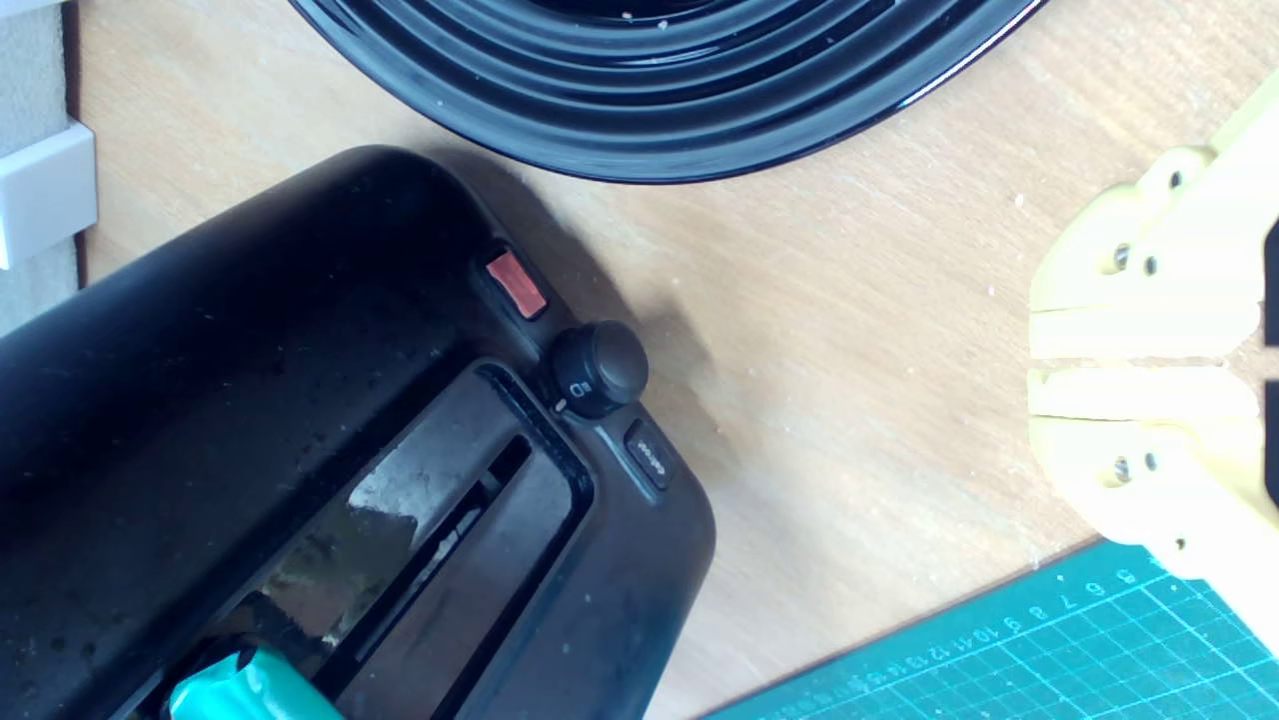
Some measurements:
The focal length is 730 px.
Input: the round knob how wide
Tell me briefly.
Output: Best guess: 37 mm.
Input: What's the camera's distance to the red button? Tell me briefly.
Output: Somewhere near 281 mm.
